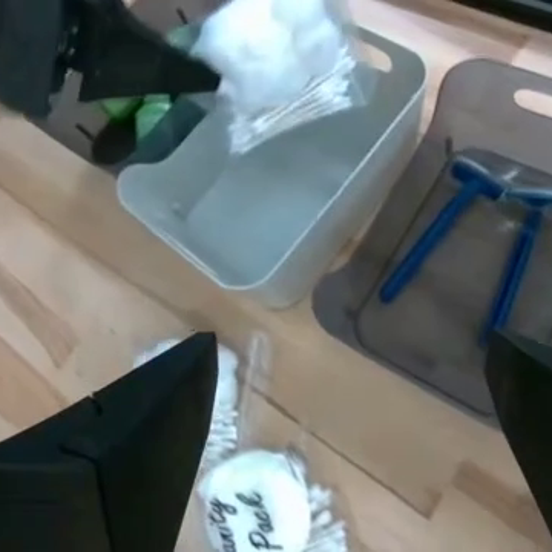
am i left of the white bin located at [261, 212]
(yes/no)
no
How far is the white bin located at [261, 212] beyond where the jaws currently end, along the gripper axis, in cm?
Roughly 29.4 centimeters ahead of the tips.
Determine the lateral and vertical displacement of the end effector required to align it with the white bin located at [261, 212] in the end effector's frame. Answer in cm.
The gripper should go 5.4 centimeters left and 3.9 centimeters down.
